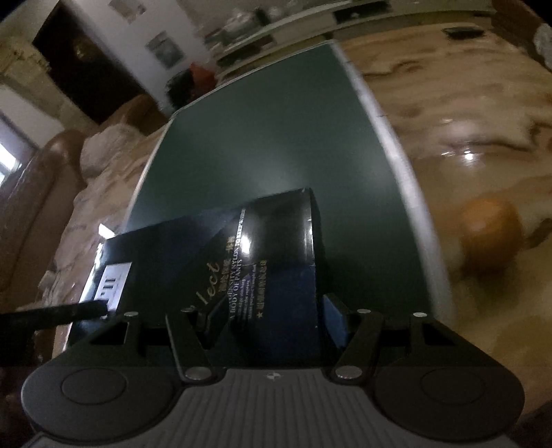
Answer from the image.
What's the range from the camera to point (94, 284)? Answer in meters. about 0.219 meters
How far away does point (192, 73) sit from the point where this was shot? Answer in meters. about 1.718 meters
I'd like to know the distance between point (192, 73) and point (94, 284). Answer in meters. about 2.091 meters
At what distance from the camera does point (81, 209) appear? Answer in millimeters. about 1116 millimeters
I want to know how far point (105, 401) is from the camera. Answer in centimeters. about 3.8 centimeters
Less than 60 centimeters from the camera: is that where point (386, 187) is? yes
